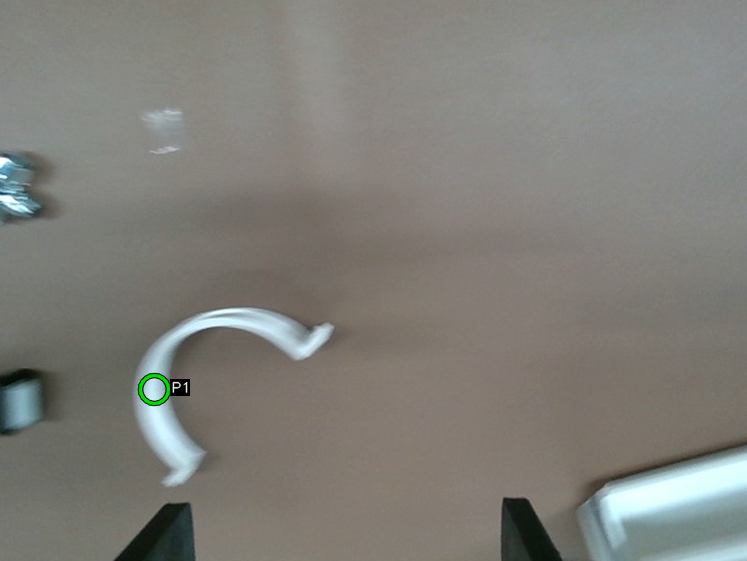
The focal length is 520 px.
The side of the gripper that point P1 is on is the left.
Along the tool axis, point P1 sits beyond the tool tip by 0.272 metres.
